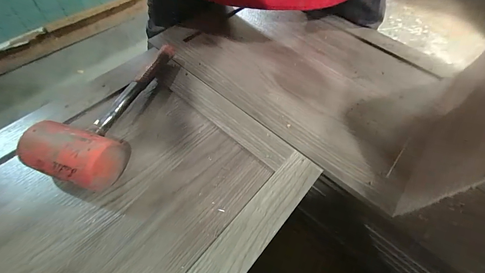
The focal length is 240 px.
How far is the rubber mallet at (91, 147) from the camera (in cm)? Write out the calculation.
Endpoints: (16, 149), (174, 53)
Physical span ≈ 28.2 cm
Span in the image = √((174 - 16)² + (149 - 53)²) = 185 px
Depth = focal length × physical span / span in the image = 240 × 28.2 / 185 = 36.6 cm
